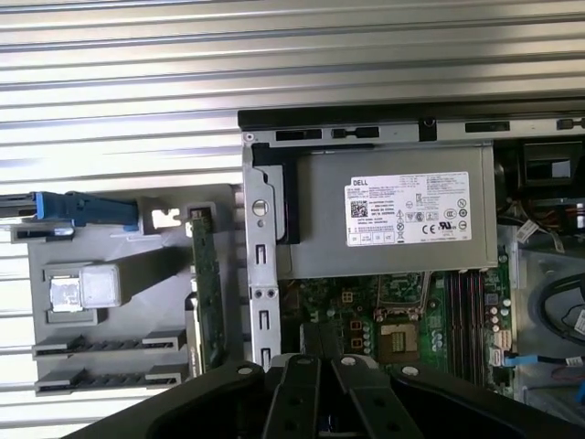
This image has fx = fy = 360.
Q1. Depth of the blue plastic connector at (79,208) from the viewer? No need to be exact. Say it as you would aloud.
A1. twenty-five centimetres

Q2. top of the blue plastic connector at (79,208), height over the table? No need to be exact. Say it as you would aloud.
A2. sixteen centimetres

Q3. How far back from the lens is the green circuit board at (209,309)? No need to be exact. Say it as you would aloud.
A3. thirty-two centimetres

